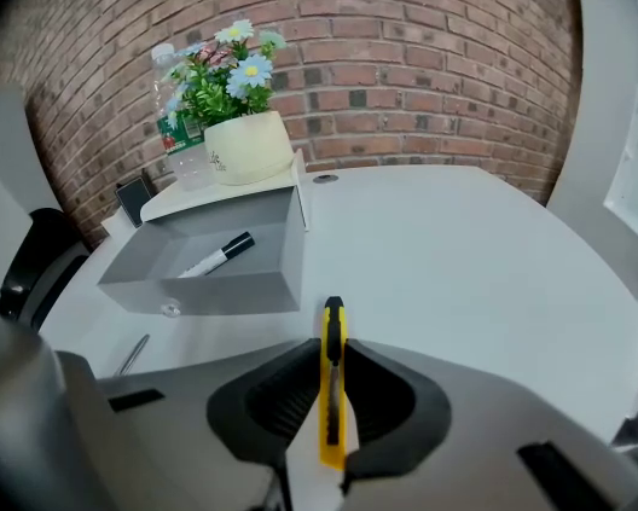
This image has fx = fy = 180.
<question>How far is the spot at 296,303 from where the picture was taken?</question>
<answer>5.9 in</answer>
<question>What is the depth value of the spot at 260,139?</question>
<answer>7.4 in</answer>
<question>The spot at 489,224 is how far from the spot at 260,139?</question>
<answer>13.4 in</answer>
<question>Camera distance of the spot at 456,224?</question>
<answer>8.6 in</answer>
